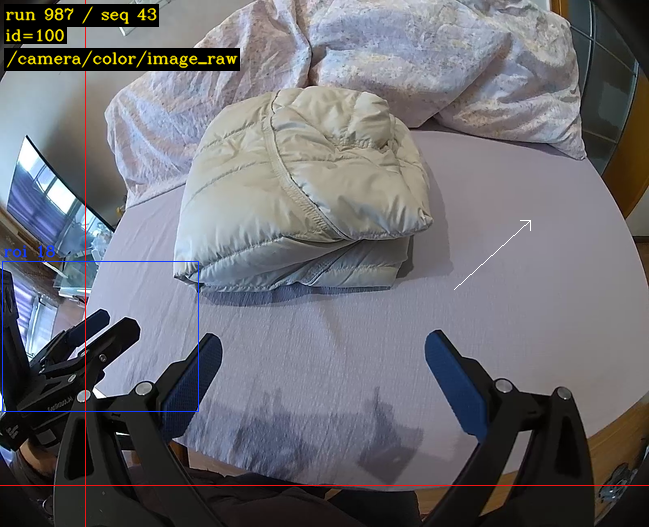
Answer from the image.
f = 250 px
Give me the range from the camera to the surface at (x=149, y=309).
Approx. 33.0 cm
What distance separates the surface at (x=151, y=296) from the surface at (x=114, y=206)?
Approx. 90.3 cm
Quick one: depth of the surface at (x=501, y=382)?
Approx. 6.4 cm
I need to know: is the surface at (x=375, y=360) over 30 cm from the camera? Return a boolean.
False
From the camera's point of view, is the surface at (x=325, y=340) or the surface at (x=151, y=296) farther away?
The surface at (x=151, y=296)
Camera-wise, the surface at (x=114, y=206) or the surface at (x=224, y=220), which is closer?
The surface at (x=224, y=220)
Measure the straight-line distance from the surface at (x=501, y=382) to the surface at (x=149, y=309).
Approx. 43.4 cm
